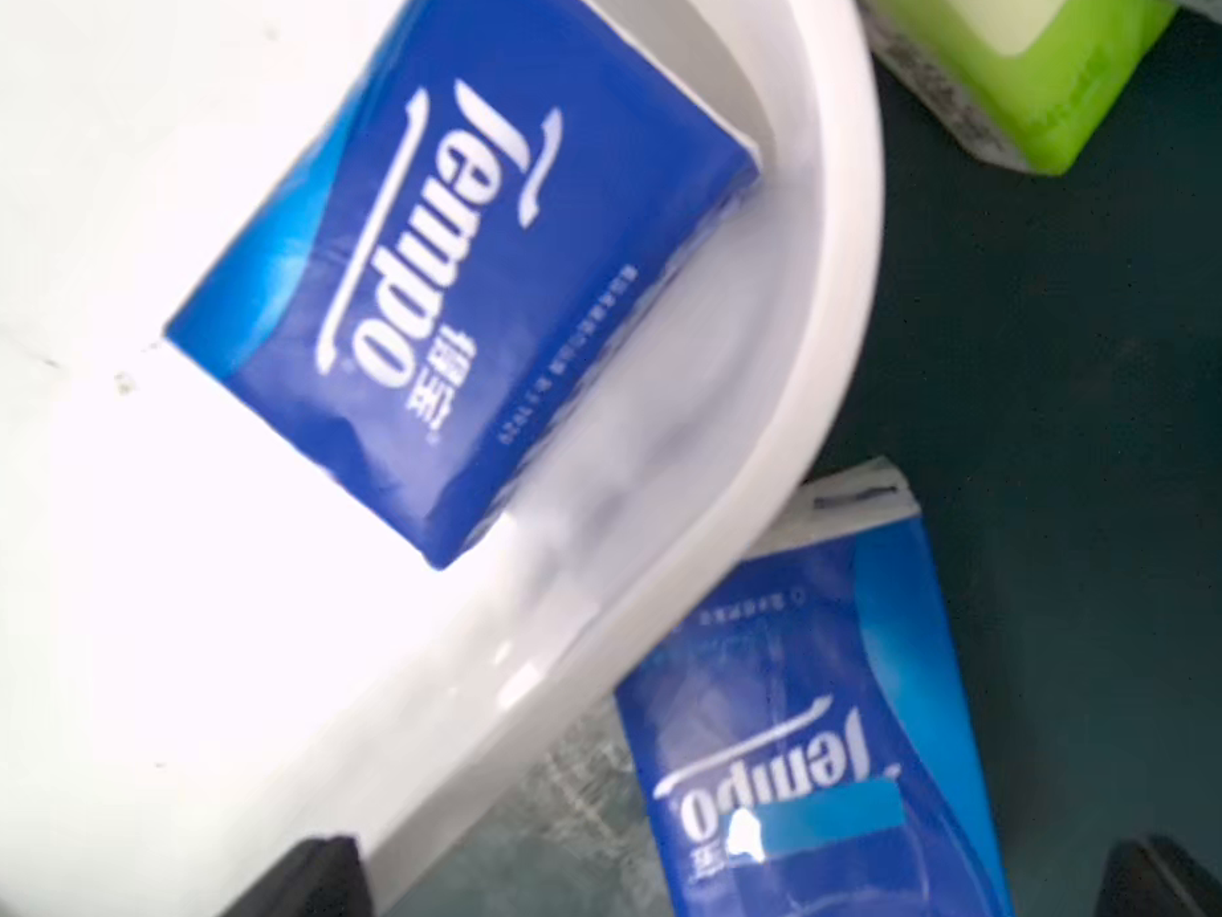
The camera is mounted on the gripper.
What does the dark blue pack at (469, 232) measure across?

Looks like 0.042 m.

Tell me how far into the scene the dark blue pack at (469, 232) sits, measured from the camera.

The dark blue pack at (469, 232) sits about 0.107 m away.

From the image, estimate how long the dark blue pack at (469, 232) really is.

0.062 m, roughly.

